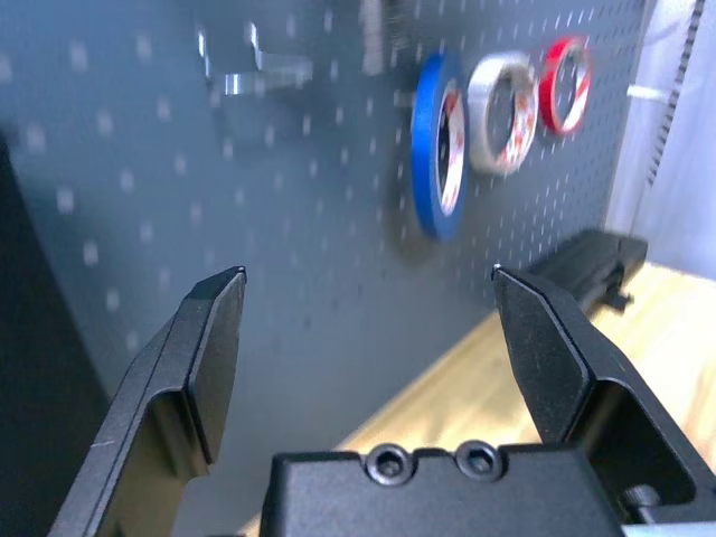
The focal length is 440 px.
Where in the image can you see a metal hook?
[258, 73]

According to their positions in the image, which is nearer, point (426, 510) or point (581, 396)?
point (426, 510)

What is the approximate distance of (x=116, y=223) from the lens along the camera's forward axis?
17.4 centimetres

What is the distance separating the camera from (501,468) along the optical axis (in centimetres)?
6.0

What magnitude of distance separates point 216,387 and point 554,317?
0.075 m

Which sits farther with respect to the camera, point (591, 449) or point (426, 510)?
point (591, 449)

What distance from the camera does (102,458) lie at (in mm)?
62

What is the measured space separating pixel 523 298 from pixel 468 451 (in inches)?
2.40

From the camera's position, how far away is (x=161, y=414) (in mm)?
73

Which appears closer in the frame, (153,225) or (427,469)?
(427,469)

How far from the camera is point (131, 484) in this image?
2.47 inches

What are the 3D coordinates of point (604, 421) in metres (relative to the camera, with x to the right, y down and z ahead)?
(0.049, 0.030, 0.085)

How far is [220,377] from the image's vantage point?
0.093m

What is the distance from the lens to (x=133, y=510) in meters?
0.063

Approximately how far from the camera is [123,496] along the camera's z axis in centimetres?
6.0

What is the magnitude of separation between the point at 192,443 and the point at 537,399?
0.076m

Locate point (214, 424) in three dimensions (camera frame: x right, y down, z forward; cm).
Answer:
(-2.8, 3.1, 8.7)

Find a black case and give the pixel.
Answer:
(582, 257)
